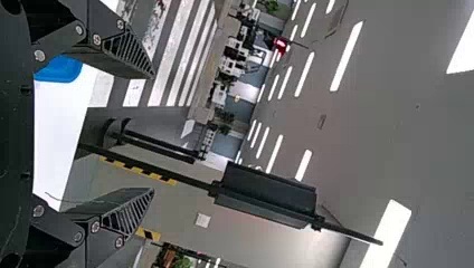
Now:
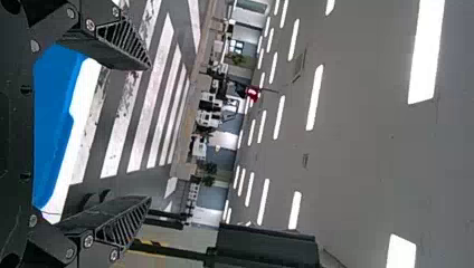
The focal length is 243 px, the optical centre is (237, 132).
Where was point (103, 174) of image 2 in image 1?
[125, 103]
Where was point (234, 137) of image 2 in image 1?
[255, 90]
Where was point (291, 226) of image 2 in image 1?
[296, 178]
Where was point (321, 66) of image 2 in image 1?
[360, 23]
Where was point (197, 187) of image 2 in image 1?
[213, 133]
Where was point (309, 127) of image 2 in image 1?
[333, 88]
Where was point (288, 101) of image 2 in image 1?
[317, 58]
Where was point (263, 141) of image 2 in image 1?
[283, 97]
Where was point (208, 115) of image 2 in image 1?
[232, 63]
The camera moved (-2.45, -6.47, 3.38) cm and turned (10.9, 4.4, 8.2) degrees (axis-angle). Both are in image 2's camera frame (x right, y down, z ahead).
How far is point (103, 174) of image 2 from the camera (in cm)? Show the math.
Same point in image 1: (125, 103)
Lens distortion: small
With the camera's turn undone = (125, 103) rotated by (-10.9, -4.4, -8.2) degrees = (102, 167)
Parallax in y = 167 - 174 = -7 px, too small to triangulate
Estimated depth ≈ 228.5 cm
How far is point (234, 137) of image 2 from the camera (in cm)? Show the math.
Same point in image 1: (255, 90)
Lens distortion: small
With the camera's turn undone = (255, 90) rotated by (-10.9, -4.4, -8.2) degrees = (233, 136)
Parallax in x = 233 - 234 = -1 px, too small to triangulate
Estimated depth ≈ 1128.0 cm
